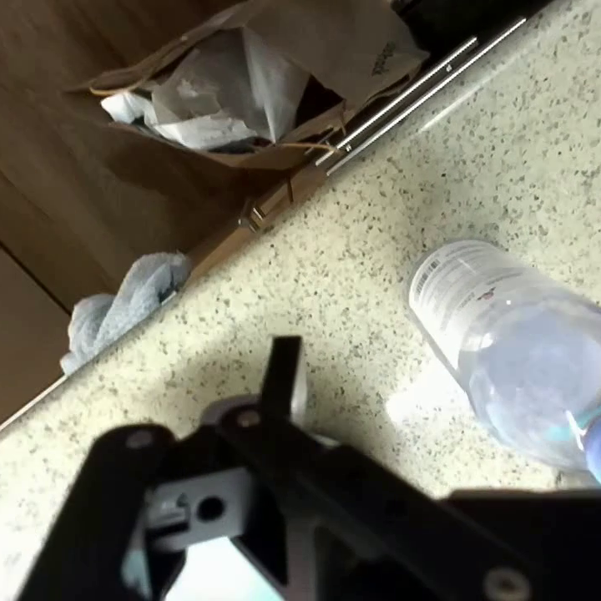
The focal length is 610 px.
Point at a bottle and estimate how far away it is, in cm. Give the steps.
Pixel: (532, 347)
Opposite edges: (508, 445), (591, 302)
Apparent size = √((591 - 508)² + (445 - 302)²) = 165 px
Physical size ≈ 7.6 cm
Depth = focal length · physical size / apparent size = 610 · 7.6 / 165 = 28.1 cm
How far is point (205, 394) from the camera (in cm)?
45.6
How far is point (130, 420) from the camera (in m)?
0.454
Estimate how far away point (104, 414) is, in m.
0.450
